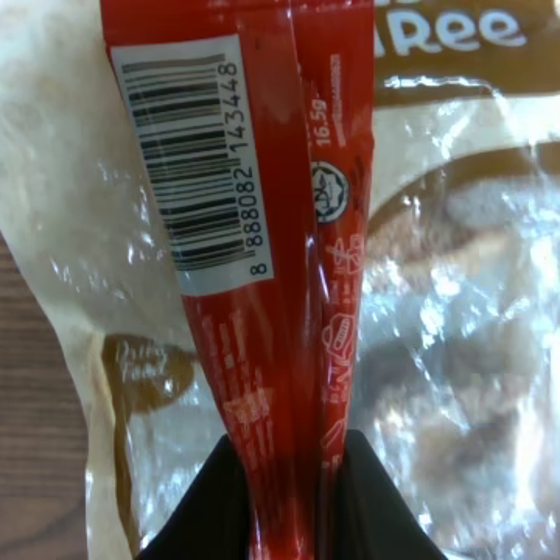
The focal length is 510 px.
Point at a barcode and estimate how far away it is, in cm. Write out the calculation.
Location: (181, 78)
Edges: (174, 44), (216, 291)
Span in pixels = sqrt((216 - 174)**2 + (291 - 44)**2) = 251 px
Real span ~ 3.1 cm
Depth = focal length * real span / span in pixels = 510 * 3.1 / 251 = 6.3 cm
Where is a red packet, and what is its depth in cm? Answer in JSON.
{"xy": [203, 53], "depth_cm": 6.0}
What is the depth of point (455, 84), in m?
0.081
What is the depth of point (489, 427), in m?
0.109
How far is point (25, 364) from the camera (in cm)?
12.8
